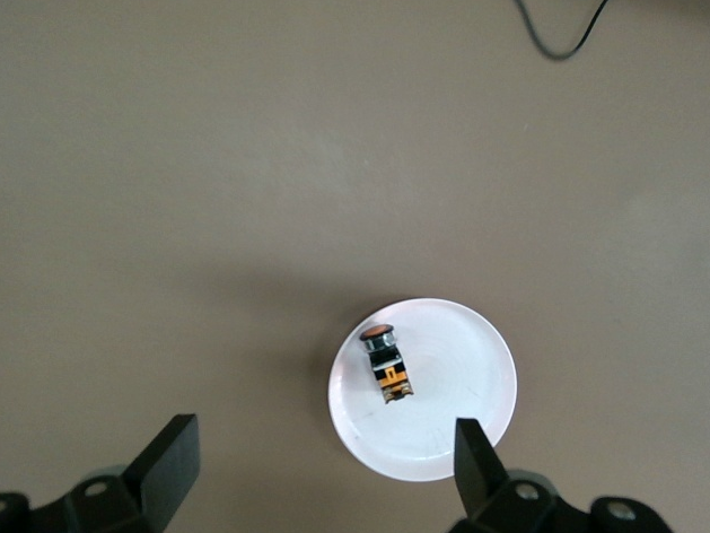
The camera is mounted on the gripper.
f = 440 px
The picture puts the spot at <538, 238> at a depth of 0.44 meters.
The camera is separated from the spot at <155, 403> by 0.43 meters.
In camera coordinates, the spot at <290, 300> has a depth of 0.43 meters.
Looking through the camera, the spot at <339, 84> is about 0.41 meters away.
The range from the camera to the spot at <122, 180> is 0.41 meters.
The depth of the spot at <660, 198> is 0.44 meters.
